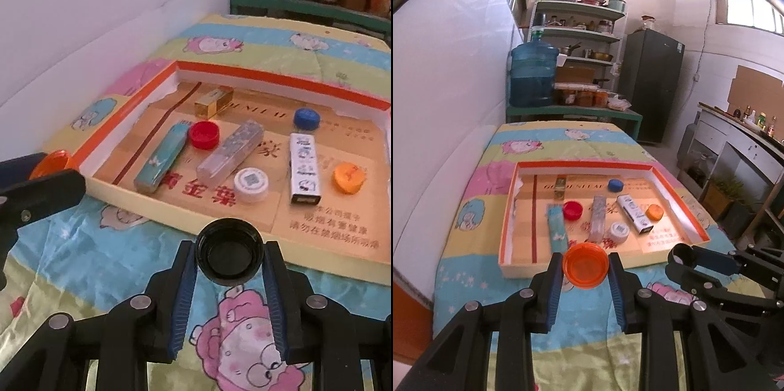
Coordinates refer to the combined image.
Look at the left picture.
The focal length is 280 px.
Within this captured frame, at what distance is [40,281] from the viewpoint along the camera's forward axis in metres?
0.20

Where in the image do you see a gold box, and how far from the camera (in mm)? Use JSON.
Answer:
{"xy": [214, 102], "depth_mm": 295}

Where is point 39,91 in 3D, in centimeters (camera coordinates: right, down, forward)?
(-19.9, -12.3, 28.9)

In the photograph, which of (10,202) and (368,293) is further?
(368,293)

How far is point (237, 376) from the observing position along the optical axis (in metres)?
0.15

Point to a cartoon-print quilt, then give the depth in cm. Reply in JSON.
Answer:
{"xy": [236, 341], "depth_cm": 16.1}

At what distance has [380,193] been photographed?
0.715ft

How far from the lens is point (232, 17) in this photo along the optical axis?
630 mm

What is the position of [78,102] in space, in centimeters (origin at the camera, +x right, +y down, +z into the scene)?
(-17.2, -12.9, 35.8)

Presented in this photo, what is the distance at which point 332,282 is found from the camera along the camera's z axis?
0.18m

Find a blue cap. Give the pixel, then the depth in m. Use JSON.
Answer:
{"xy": [306, 118], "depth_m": 0.276}

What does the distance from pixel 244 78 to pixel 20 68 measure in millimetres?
283

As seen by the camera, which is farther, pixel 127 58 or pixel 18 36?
pixel 127 58

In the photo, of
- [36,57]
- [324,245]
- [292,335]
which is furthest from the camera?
[36,57]

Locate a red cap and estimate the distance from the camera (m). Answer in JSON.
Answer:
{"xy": [204, 134], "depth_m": 0.279}

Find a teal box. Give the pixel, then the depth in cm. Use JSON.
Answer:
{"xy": [163, 161], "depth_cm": 24.9}

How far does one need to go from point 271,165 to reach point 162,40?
1.373ft

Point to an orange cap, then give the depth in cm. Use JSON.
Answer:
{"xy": [349, 178], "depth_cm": 21.9}

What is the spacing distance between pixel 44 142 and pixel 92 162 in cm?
11.5

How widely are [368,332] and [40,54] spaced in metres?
0.38

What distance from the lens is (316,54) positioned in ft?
1.42

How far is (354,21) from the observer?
0.70 metres

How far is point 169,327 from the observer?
7.6cm
